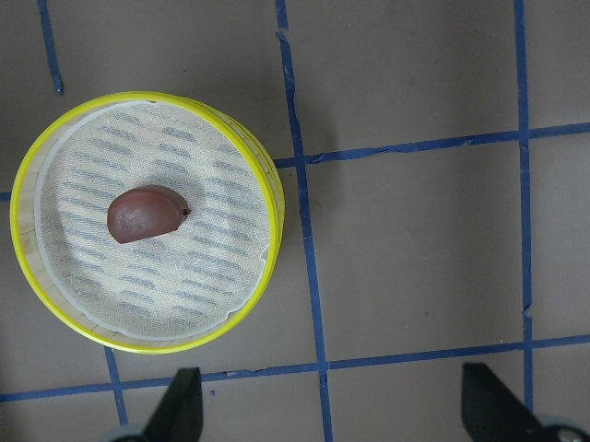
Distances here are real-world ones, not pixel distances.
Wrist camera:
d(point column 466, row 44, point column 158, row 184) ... 33 cm
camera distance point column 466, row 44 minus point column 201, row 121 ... 7 cm
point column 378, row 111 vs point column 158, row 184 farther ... Point column 378, row 111
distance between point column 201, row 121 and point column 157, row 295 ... 16 cm
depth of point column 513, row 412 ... 11 cm
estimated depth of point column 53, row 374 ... 51 cm
